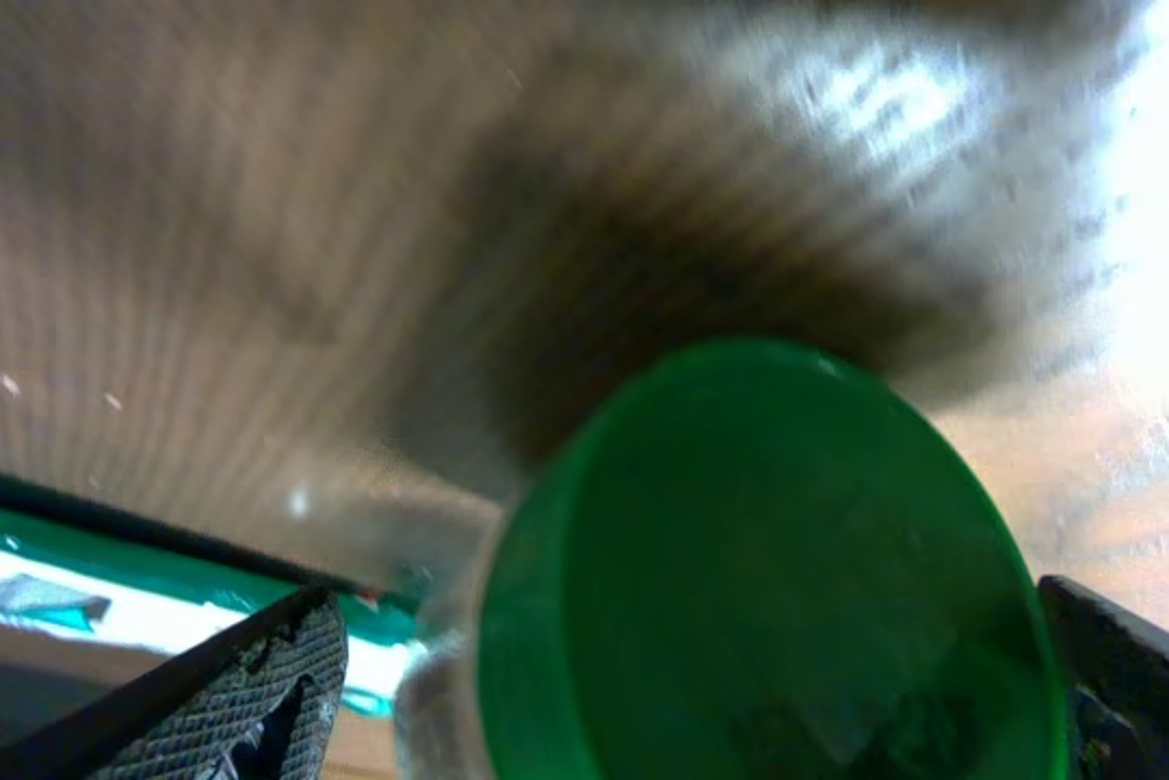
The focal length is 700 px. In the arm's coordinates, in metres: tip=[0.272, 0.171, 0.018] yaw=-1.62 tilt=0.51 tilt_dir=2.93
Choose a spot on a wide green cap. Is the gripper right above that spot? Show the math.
Wide green cap: pixel (763, 618)
Spot straight below the gripper: (693, 433)
Gap right in the picture ≈ 0.010 m
Gap up in the picture ≈ 0.021 m (measured in the arm's xy plane; from this camera angle, the point appears below the landing spot)
Picture right, in the arm's axes = (cos(yaw), sin(yaw)) = (cos(-1.62), sin(-1.62)) = (-0.049, -0.999)
Picture up, in the arm's axes = (-sin(yaw), cos(yaw)) = (0.999, -0.049)
Move = gap right × picture right + gap up × picture up = 0.010 × (-0.049, -0.999) + 0.021 × (0.999, -0.049) = (0.020, -0.011) m
New position = tip + move = (0.272, 0.171) + (0.020, -0.011) = (0.292, 0.160) m
Length of the move = √(0.020² + (-0.011)²) = 0.023 m
Lined up (within 0.02 m)? 0.023 ≥ 0.02, so no
